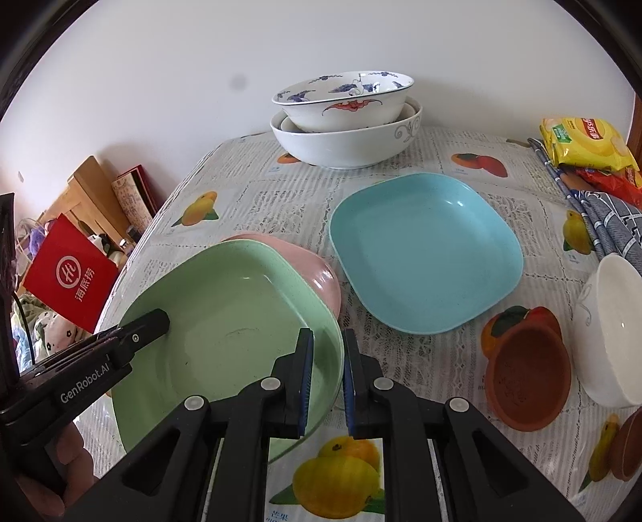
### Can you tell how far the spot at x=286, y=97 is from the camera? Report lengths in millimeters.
Around 276 mm.

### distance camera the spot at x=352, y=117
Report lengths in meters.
The camera is 0.219 m from the spot at x=352, y=117.

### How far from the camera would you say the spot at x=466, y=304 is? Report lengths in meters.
I'd estimate 0.164 m.

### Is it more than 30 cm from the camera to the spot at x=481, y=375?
no

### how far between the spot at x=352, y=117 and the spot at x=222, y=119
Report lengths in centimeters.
About 34.2 cm apart.

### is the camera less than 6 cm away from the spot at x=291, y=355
no

